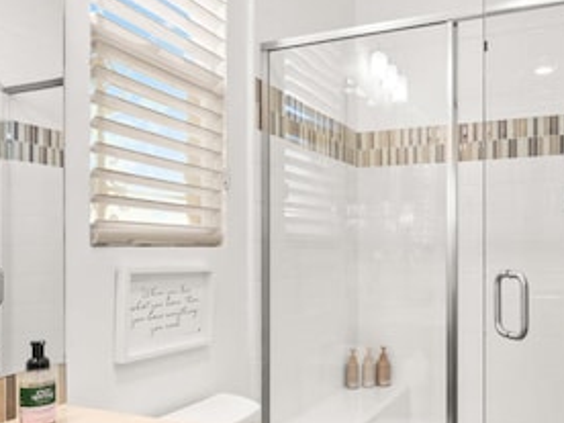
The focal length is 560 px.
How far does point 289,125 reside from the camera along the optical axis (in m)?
2.35

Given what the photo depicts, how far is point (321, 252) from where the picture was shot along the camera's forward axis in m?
2.45

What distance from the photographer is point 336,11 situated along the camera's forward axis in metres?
2.87

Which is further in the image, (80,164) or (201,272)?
(201,272)

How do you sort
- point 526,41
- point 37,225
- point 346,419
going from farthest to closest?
point 346,419, point 526,41, point 37,225

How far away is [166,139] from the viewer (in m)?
1.71

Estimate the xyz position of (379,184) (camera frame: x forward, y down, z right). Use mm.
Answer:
(2571, -120, 465)

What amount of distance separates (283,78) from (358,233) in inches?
30.7

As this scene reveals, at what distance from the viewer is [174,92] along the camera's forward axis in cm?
176

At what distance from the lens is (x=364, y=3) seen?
309 centimetres

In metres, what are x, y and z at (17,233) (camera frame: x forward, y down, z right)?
(1.29, 0.05, -0.55)

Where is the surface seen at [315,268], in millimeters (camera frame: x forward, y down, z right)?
(2403, 250, 159)

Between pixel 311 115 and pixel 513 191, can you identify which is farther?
pixel 311 115

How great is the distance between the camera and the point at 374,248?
2.54m

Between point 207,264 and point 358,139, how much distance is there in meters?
1.09

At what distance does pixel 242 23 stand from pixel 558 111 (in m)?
1.15

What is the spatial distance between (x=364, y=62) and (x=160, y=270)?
4.52 feet

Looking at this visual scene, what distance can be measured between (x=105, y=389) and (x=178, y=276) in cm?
39

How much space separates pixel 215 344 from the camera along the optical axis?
1.89 meters

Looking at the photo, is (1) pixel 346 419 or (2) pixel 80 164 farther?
(1) pixel 346 419

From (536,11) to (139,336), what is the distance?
1.52 metres

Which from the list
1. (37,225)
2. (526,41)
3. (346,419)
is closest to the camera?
(37,225)

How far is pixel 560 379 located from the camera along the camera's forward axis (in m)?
1.64
